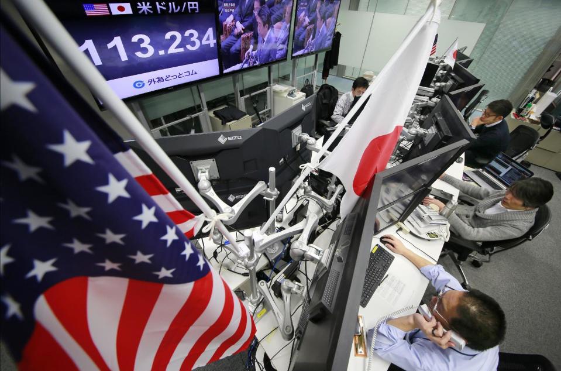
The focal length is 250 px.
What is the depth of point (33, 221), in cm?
42.4
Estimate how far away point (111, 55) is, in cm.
146.2
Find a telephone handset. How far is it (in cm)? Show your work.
Position in the image: (454, 335)
Edge pixels: (419, 306), (463, 347)
Apparent span = √((463 - 419)² + (347 - 306)²) = 60 px
Real span ≈ 20.1 cm
Distance = focal length · real span / apparent span = 250 · 20.1 / 60 = 83.8 cm
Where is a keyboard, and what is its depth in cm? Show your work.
Position in the image: (375, 272)
Edge pixels: (362, 307), (384, 248)
Apparent span = √((384 - 362)² + (307 - 248)²) = 63 px
Real span ≈ 27.6 cm
Distance = focal length · real span / apparent span = 250 · 27.6 / 63 = 109.5 cm
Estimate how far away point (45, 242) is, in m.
0.441
